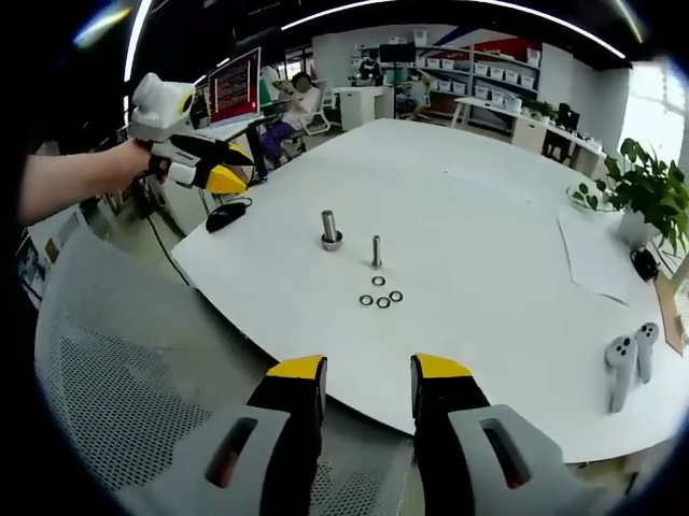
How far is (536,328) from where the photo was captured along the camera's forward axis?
0.244 m

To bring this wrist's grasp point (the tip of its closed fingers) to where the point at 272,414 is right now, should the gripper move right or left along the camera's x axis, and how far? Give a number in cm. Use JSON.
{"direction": "left", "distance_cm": 4.0}

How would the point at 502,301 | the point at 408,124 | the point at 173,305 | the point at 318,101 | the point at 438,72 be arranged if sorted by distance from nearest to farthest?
the point at 502,301
the point at 173,305
the point at 408,124
the point at 318,101
the point at 438,72

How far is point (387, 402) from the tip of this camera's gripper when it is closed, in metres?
0.135

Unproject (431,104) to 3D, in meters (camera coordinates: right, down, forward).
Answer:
(1.706, -3.674, 4.384)

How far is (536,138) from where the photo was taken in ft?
6.034

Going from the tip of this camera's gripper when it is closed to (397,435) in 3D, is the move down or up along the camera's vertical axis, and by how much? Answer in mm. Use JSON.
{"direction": "down", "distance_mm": 135}

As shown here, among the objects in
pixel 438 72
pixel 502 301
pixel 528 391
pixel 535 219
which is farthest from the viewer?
pixel 438 72

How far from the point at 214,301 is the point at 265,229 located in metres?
0.185

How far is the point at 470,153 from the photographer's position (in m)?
0.691

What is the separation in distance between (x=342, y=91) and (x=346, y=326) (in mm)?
4034

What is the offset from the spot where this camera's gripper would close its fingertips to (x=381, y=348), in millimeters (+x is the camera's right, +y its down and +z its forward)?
(15, 55, 130)

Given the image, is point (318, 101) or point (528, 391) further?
point (318, 101)

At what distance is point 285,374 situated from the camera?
85 millimetres

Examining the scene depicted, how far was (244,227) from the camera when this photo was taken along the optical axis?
0.455m

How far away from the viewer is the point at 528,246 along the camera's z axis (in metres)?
0.356

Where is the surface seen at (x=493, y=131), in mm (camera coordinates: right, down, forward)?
(2926, -2762, 3801)

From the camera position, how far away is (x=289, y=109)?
2170 millimetres

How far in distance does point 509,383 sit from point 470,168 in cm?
59.6

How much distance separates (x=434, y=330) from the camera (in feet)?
0.880

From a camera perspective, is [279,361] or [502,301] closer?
[279,361]

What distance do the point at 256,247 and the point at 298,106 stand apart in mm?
2475

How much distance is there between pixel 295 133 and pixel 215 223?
238.1 centimetres

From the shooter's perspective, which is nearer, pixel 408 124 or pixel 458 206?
pixel 458 206

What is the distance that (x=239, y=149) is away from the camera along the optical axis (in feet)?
0.853

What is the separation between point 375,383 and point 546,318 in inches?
10.70

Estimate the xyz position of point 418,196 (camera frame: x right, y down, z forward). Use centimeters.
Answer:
(13.0, -13.7, 48.6)
